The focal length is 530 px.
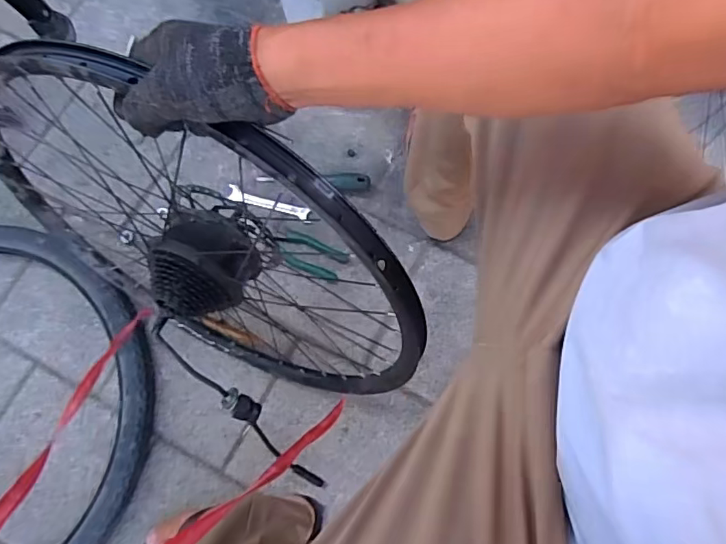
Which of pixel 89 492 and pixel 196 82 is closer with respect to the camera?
pixel 196 82

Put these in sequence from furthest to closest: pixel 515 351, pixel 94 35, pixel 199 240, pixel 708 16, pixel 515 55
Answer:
pixel 94 35 → pixel 199 240 → pixel 515 351 → pixel 515 55 → pixel 708 16

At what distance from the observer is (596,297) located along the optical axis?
355 millimetres

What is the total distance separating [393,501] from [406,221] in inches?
23.64

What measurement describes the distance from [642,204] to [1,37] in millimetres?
1232

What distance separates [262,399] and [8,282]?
0.50 meters

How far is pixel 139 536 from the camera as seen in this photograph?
80.8 centimetres

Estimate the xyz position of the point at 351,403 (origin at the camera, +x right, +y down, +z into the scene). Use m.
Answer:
(-0.018, 0.211, 0.850)

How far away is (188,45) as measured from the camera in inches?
14.11

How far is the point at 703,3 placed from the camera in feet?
0.89

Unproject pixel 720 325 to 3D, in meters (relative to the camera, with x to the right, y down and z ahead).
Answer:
(0.175, 0.026, 0.259)

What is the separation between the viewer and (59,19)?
34.44 inches

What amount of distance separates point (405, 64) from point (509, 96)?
0.07 m

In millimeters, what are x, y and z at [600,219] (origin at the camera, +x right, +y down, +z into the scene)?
(198, -44, 442)

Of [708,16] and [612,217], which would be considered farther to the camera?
[612,217]

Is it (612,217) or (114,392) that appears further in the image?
(114,392)

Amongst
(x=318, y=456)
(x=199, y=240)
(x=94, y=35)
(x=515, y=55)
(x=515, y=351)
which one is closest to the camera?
(x=515, y=55)

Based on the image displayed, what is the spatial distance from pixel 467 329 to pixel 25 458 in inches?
29.36

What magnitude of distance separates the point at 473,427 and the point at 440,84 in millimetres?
261

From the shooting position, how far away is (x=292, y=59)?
0.35 metres

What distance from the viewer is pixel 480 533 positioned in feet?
1.27

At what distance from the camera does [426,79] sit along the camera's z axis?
0.35m

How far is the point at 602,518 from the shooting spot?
321 mm
